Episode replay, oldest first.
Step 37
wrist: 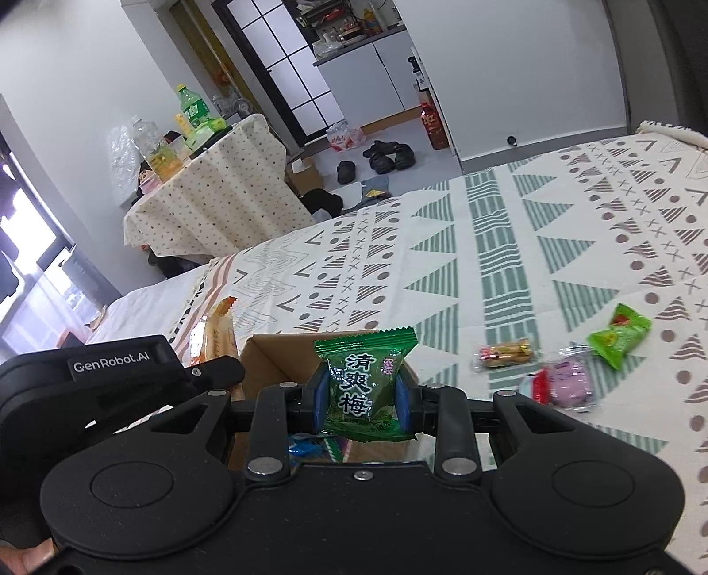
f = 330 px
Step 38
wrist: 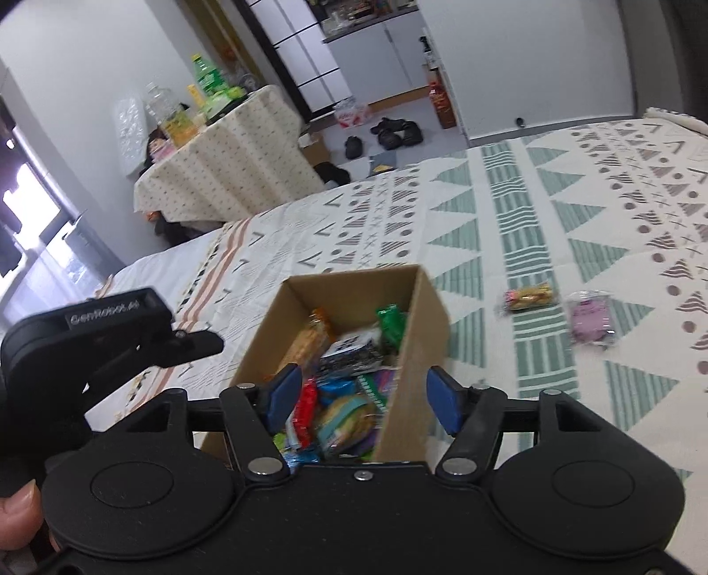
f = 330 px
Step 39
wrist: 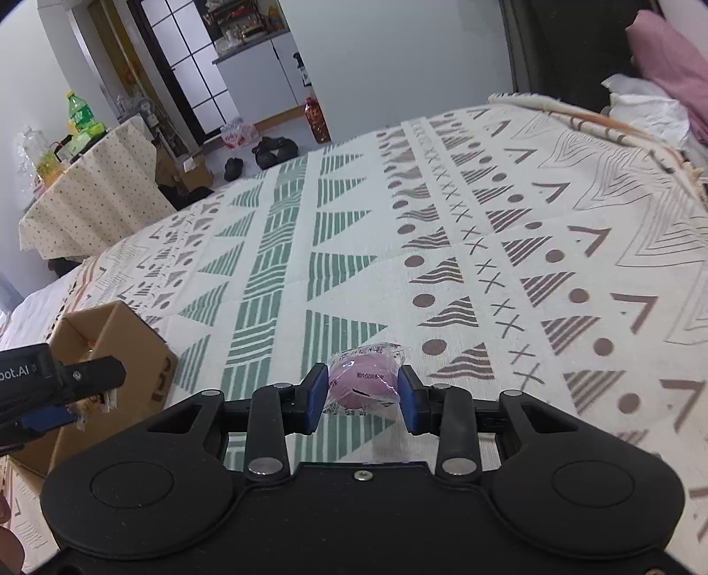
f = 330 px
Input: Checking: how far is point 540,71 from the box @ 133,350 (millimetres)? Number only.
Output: 699
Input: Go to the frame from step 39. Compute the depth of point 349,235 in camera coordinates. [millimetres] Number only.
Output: 354
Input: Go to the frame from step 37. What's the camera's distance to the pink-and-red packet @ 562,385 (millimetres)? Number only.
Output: 221
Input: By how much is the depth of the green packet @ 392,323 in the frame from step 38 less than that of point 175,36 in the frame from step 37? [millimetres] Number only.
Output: 1777
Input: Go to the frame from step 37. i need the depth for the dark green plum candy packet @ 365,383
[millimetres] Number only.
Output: 122
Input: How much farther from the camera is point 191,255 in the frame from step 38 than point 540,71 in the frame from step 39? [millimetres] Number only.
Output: 374
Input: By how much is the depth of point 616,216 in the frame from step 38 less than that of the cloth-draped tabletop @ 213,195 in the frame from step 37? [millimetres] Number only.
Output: 492
